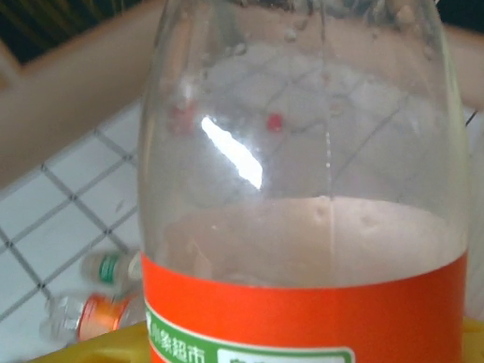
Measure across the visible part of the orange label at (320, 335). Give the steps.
Actual size ≈ 4.9 cm
Endpoints: (149, 337), (460, 334)
Size in pixels = sqrt((460 - 149)^2 + (337 - 334)^2) = 311 px
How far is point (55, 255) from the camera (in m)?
0.492
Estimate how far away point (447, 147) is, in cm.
6.3
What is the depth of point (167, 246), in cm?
5.6
